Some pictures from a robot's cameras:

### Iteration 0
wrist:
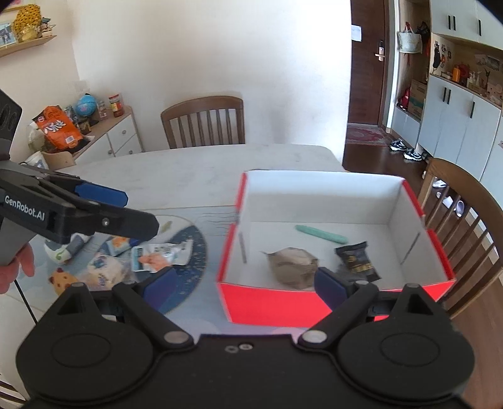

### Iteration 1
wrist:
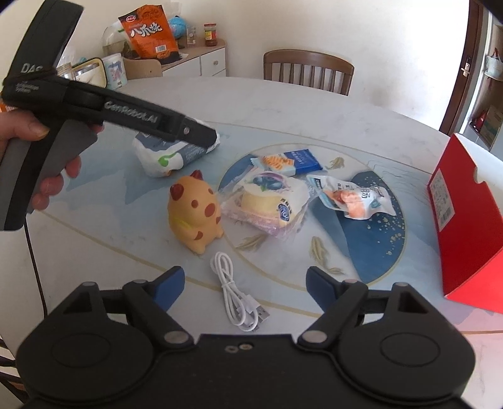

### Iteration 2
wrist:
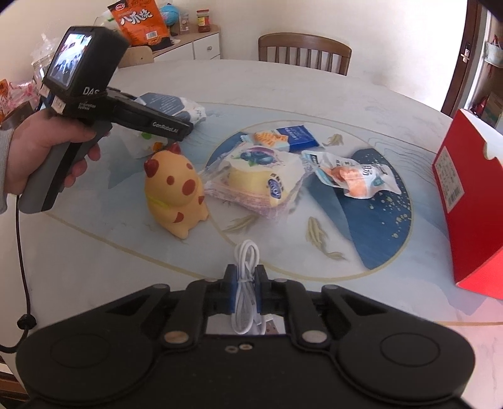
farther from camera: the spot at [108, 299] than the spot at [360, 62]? nope
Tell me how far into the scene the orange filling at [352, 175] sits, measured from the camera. 0.230 metres
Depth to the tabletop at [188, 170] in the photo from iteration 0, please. 0.614 metres
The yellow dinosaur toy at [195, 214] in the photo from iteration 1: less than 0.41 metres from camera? yep
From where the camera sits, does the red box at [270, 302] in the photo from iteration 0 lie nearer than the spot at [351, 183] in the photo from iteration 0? yep
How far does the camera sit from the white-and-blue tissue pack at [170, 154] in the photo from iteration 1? 0.281 metres
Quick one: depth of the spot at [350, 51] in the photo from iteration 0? 0.941 metres
